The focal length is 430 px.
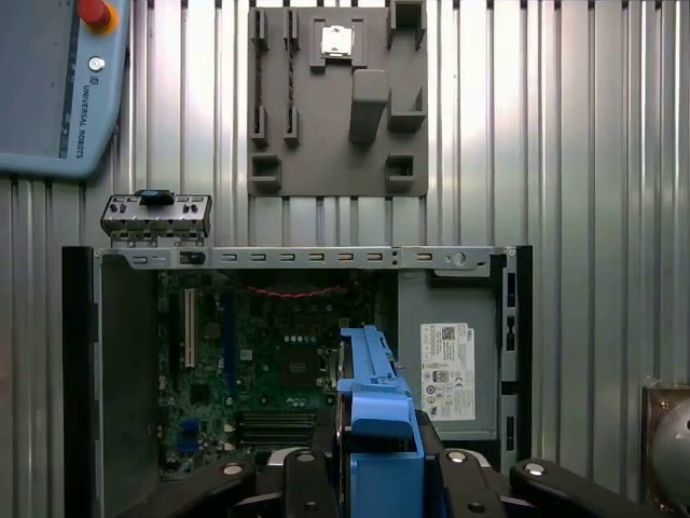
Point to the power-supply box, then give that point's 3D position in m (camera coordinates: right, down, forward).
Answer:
(449, 363), at (0.083, 0.078, 0.339)

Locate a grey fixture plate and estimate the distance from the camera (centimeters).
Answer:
[340,103], 48.9 centimeters

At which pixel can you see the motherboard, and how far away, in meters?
(268, 367), 0.478 meters

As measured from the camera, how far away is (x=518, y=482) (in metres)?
0.103

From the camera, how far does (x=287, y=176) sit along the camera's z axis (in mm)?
489

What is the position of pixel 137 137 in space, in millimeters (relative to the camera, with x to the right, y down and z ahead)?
(-244, -149, 496)

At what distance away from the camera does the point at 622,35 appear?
50.1 cm

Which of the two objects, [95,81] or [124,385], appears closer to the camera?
[124,385]

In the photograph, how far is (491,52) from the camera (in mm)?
499

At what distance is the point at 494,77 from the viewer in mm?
499

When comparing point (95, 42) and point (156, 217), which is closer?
point (156, 217)

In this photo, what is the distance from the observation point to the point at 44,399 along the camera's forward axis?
1.634 feet

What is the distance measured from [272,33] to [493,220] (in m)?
0.334

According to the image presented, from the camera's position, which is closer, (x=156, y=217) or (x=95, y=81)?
(x=156, y=217)

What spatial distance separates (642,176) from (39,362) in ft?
2.453

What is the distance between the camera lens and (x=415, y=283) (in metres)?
0.338

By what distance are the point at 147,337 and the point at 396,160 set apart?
0.323 meters

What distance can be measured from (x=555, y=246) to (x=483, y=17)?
0.929 feet

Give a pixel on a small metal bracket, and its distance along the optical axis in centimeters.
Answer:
(156, 213), 36.3 centimeters

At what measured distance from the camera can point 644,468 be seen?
501mm

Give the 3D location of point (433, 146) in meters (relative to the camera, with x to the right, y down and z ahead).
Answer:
(0.104, -0.138, 0.498)

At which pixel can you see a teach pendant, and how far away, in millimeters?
(55, 87), 464 millimeters
